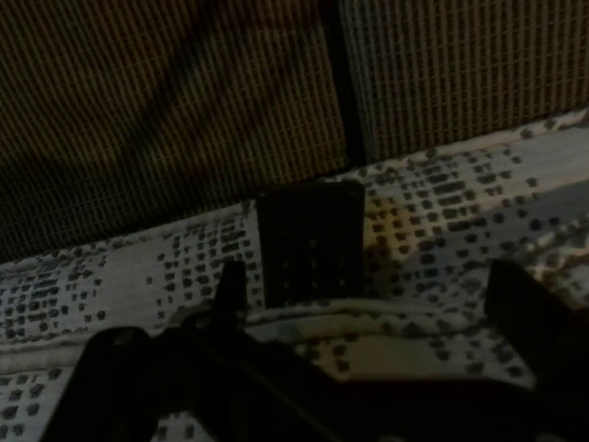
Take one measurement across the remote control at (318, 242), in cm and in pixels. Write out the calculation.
True size ≈ 4.7 cm
Edge pixels: (260, 248), (363, 239)
Size in pixels = √((363 - 260)² + (248 - 239)²) = 103 px
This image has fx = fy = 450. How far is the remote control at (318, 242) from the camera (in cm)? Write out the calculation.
Distance from the camera = focal length · true size / size in pixels = 450 · 4.7 / 103 = 20.5 cm
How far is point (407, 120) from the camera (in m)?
0.249
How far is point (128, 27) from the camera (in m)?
0.253
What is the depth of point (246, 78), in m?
0.261
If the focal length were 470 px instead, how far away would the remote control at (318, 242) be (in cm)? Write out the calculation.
Distance from the camera = focal length · true size / size in pixels = 470 · 4.7 / 103 = 21.4 cm
